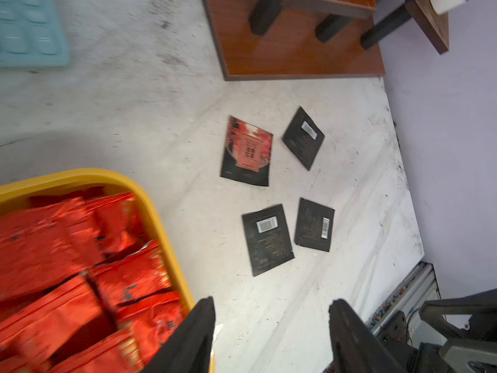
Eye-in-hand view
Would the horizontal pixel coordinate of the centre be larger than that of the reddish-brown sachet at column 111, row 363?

yes

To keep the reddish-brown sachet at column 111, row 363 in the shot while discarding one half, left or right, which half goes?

right

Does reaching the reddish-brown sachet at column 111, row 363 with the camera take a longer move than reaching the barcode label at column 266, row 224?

no

